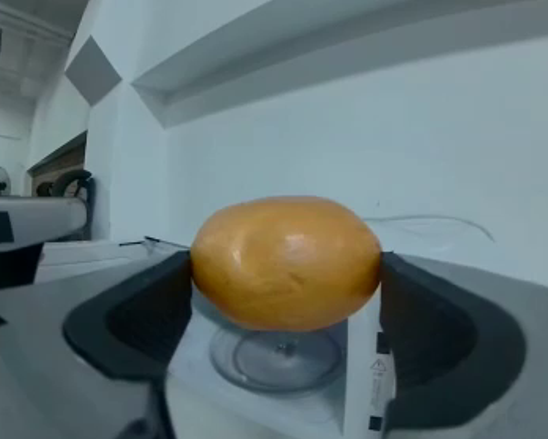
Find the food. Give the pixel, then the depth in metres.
[285, 258], 0.083 m
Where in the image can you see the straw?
No straw in view, so I can't say.
